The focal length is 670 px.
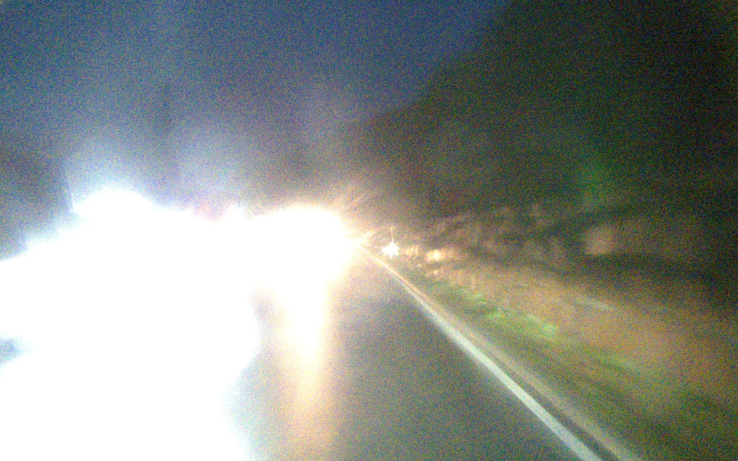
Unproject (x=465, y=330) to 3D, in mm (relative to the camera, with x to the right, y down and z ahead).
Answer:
(1546, 1525, 10629)

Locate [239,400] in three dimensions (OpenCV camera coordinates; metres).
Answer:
(-1.22, 1.53, 6.26)

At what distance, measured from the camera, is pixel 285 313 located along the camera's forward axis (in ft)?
42.2

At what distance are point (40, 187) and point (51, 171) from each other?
248 cm

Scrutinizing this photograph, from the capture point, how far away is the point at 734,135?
518 inches

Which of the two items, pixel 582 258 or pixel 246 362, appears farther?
pixel 582 258

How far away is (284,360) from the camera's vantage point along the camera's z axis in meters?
8.07

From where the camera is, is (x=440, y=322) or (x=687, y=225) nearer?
(x=687, y=225)

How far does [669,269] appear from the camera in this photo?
656 cm

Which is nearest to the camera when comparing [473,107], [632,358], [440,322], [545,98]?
[632,358]

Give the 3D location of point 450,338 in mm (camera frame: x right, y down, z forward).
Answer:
(1215, 1541, 9972)

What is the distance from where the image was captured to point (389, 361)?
8.10 m

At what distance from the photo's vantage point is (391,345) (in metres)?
9.49

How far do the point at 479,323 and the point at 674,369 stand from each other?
4.91 metres

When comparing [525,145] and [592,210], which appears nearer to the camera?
[592,210]

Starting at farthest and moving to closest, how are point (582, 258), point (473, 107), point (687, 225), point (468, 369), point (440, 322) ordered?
1. point (473, 107)
2. point (440, 322)
3. point (582, 258)
4. point (468, 369)
5. point (687, 225)

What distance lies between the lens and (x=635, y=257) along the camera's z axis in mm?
7597

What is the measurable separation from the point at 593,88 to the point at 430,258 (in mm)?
8077

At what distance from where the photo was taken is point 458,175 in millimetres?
45946

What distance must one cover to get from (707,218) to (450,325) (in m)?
6.34

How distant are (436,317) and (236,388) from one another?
621 centimetres

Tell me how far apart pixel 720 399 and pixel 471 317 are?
6.39 metres

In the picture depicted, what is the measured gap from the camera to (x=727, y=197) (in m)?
5.79
